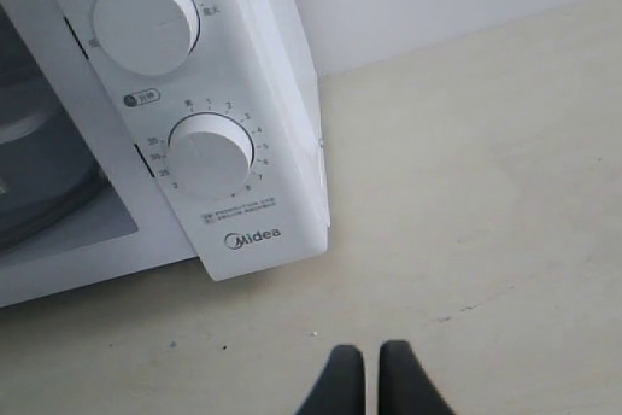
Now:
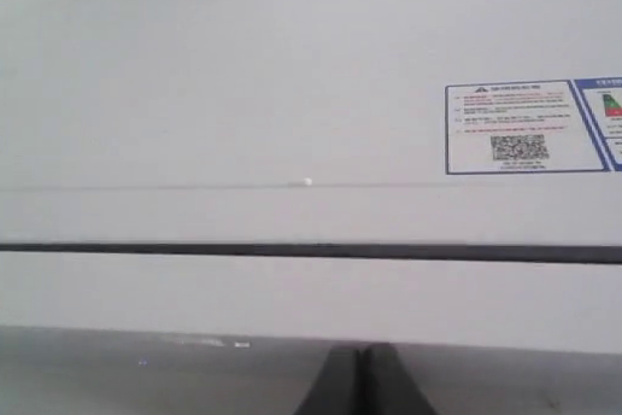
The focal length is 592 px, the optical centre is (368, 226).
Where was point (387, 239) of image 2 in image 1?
out of view
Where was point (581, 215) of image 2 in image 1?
out of view
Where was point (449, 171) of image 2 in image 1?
out of view
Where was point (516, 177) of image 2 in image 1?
out of view
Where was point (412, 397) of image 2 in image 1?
on the gripper
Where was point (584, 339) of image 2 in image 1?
out of view
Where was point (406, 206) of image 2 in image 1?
out of view
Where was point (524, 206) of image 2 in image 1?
out of view
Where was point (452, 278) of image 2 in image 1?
out of view
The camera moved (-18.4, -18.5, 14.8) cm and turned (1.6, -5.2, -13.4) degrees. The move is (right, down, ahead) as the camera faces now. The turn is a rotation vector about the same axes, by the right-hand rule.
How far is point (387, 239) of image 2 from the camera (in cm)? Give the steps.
In image 1: out of view, so can't triangulate
Depth by eye ~ 15.1 cm
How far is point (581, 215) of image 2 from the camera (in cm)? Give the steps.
In image 1: out of view, so can't triangulate
Depth by eye ~ 15.1 cm
